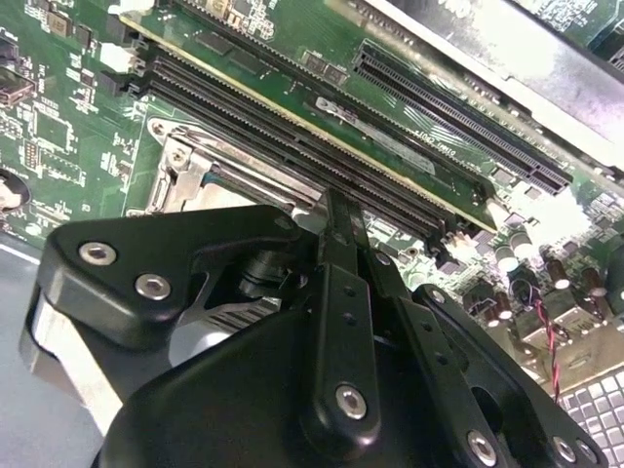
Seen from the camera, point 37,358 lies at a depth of 7.9 centimetres.
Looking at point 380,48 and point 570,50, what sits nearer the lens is point 570,50.
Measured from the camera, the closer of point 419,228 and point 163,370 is point 163,370.
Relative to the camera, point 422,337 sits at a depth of 9.0 centimetres.
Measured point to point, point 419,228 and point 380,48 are 7.6 centimetres apart.
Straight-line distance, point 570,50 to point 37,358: 11.6 centimetres.
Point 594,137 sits 7.0 centimetres from the camera.
